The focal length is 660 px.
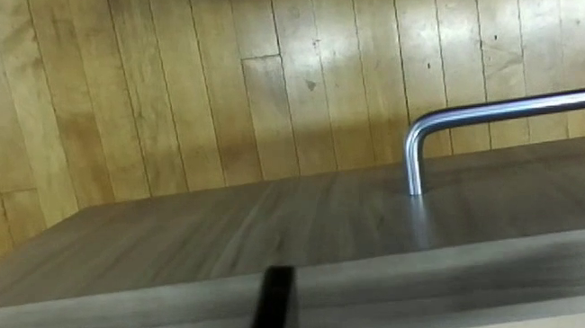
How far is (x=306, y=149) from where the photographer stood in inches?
39.88

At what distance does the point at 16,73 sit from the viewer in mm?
1029

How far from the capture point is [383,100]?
0.994m

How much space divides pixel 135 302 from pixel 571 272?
0.134 m

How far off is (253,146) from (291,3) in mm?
216

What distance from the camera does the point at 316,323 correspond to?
20.2 centimetres

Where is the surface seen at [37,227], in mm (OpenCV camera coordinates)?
(-400, 103, 1074)

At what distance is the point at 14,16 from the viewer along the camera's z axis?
1.017 meters

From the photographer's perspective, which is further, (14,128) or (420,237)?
(14,128)

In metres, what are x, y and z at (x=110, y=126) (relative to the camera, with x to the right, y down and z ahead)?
(-0.273, -0.055, 1.033)

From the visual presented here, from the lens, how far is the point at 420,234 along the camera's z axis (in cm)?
21.4

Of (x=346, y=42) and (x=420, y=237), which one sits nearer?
(x=420, y=237)

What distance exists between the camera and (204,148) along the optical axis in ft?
3.368

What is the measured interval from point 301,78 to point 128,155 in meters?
0.289

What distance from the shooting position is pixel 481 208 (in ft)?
0.757

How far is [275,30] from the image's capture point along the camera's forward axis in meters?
0.993

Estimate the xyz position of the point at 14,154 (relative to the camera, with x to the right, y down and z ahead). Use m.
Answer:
(-0.420, -0.013, 1.051)

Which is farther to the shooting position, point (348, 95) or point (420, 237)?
point (348, 95)

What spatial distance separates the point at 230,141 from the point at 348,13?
0.846 ft

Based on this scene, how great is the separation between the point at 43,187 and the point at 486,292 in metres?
0.969

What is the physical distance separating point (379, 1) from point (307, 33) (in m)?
0.114
